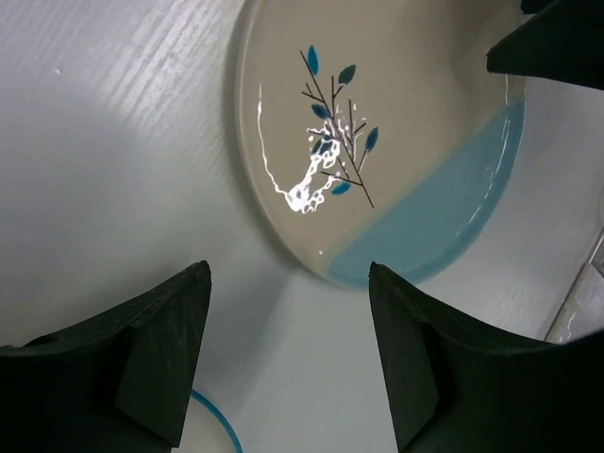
<question>how far the surface at x=384, y=190 from the surface at x=390, y=150
Measure in millimeters.</question>
<answer>Around 23 millimetres.</answer>
<question>Report the depth value at the surface at x=390, y=150. Measure in millimeters.</question>
<answer>Around 211 millimetres.</answer>
<question>From where this photo was taken, how far away is the surface at x=384, y=190 (millimeters)?</question>
<answer>Around 215 millimetres.</answer>
<question>In this picture, how far from the camera is the surface at x=412, y=311 (millimeters)?</question>
<answer>Around 93 millimetres.</answer>
